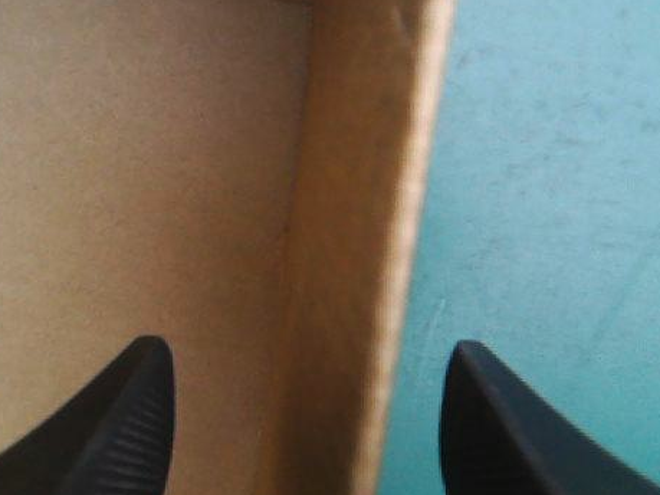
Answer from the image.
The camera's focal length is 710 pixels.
Judging from the image, how far is the point at (69, 230) from the point at (646, 32)? Use m. Number only.
0.150

how far away is the point at (393, 465) from the point at (427, 282)
Use m. Number only.
0.051

How much distance lies between the point at (643, 146) and the point at (104, 35), point to point? Use m. Number only.
0.136

From the camera, how far is the point at (643, 146)? Use m. Number only.
0.182

i need the depth for the point at (104, 35)
Use m. Number only.
0.166

